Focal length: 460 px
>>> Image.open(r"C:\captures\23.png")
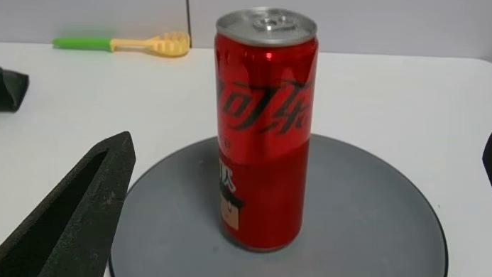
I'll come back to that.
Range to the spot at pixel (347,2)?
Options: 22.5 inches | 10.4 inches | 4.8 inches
22.5 inches
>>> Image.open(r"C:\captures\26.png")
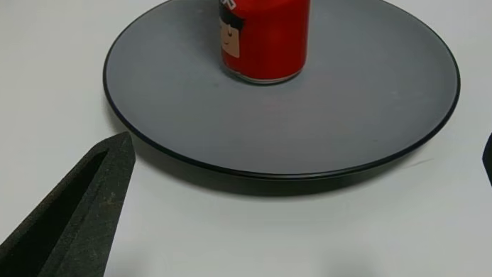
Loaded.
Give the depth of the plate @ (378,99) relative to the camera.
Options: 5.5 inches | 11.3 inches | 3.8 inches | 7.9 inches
11.3 inches
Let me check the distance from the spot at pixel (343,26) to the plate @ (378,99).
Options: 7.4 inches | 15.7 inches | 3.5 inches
3.5 inches
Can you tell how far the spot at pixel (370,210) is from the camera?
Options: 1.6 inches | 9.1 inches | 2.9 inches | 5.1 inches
9.1 inches
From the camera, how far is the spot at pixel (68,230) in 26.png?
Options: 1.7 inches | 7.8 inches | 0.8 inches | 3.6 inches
3.6 inches
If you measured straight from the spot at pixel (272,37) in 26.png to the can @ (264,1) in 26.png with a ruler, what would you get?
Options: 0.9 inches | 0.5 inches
0.9 inches
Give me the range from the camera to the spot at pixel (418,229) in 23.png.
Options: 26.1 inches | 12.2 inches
12.2 inches
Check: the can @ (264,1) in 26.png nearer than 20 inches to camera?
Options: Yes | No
Yes
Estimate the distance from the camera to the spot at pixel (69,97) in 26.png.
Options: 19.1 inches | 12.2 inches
12.2 inches
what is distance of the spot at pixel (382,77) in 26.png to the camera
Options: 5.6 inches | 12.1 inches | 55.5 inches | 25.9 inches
12.1 inches
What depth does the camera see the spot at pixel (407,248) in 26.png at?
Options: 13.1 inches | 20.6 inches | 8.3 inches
8.3 inches
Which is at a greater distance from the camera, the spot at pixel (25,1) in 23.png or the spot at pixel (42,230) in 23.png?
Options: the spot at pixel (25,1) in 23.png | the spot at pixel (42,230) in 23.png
the spot at pixel (25,1) in 23.png
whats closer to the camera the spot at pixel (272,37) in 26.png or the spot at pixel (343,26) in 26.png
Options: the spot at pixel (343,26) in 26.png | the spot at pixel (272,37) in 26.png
the spot at pixel (272,37) in 26.png
